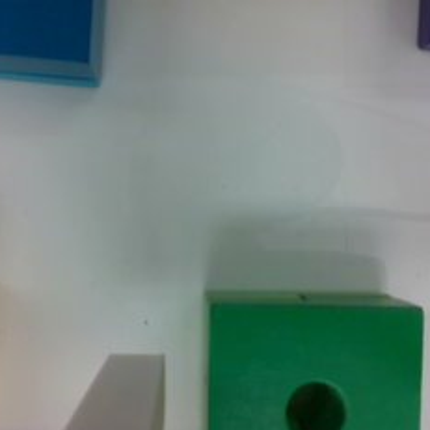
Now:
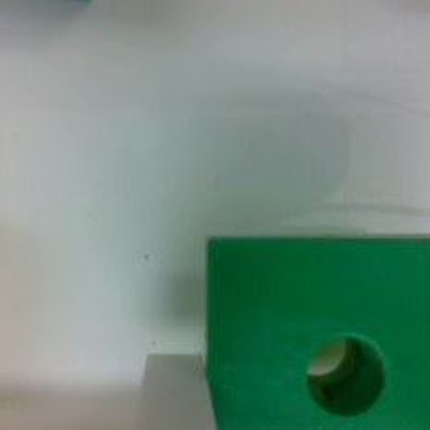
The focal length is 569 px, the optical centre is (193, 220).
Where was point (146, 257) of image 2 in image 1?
[145, 322]
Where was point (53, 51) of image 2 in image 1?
[60, 134]
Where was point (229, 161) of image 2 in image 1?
[222, 233]
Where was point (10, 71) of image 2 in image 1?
[21, 153]
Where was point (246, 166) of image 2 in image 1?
[237, 238]
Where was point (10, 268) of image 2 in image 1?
[20, 334]
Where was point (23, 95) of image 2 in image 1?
[33, 175]
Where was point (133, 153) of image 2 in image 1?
[133, 227]
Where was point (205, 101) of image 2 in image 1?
[200, 179]
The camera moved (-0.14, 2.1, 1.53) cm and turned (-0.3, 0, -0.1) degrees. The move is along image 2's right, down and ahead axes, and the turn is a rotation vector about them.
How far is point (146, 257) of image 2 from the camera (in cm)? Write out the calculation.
Match in image 1: (145, 322)
Lens distortion: small
With the camera's turn undone = (145, 322) rotated by (0.3, 0, 0.1) degrees = (145, 319)
Parallax in y = 319 - 257 = 62 px
Pixels from centre = 319 - 220 = 99 px
Depth = (focal length * move down - pixels from centre * move ahead) / parallax = (569 * 2.1 - 99 * 1.53) / 62 = (1194.9 - 151.47) / 62 = 1043.43 / 62 = 16.8 cm
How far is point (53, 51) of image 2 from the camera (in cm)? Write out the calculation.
Match in image 1: (60, 134)
Lens distortion: small
With the camera's turn undone = (60, 134) rotated by (0.3, 0, 0.1) degrees = (60, 131)
Parallax in y = 131 - 51 = 80 px
Pixels from centre = 131 - 220 = -89 px
Depth = (focal length * move down - pixels from centre * move ahead) / parallax = (569 * 2.1 - (-89) * 1.53) / 80 = (1194.9 - (-136.17)) / 80 = 1331.07 / 80 = 16.6 cm
